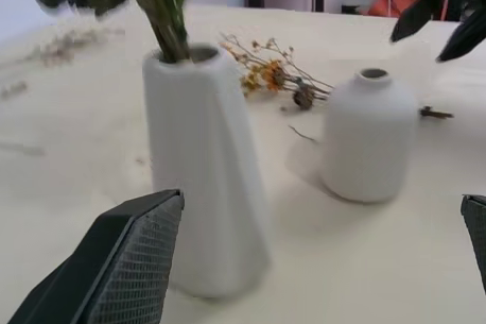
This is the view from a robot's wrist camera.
check: width of the tall vase at 202,143 < 1.7 inches?
A: Yes
B: No
B
Depth to the tall vase at 202,143, please.
A: 2.9 inches
B: 14.1 inches
C: 4.9 inches
D: 8.3 inches
D
